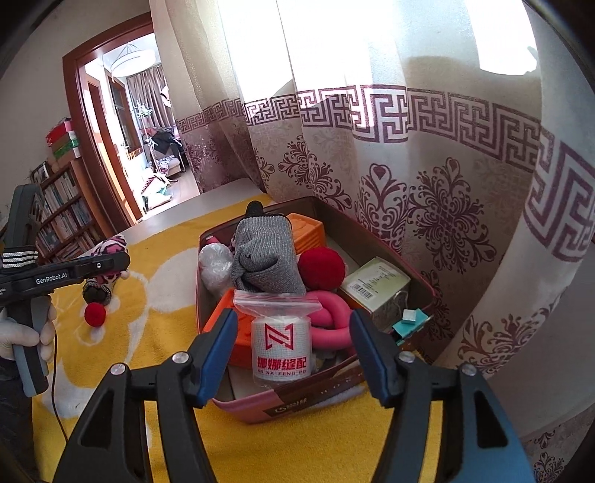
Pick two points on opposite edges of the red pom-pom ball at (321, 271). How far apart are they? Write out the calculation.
Real size: about 3.4 cm
Opposite edges: (321, 247), (321, 289)
Apparent size = 289 - 247 = 42 px
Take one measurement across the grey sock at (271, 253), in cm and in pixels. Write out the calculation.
Real size: about 4.5 cm
Opposite edges: (235, 252), (295, 255)
Apparent size = sqrt((295 - 235)^2 + (255 - 252)^2) = 60 px
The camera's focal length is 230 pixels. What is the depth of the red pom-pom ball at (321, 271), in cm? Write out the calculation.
Distance = focal length * real size / apparent size = 230 * 3.4 / 42 = 18.6 cm
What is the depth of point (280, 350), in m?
0.123
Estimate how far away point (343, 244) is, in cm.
29.3
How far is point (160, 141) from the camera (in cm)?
350.4
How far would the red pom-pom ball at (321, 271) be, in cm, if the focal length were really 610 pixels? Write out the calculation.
Distance = focal length * real size / apparent size = 610 * 3.4 / 42 = 49.4 cm
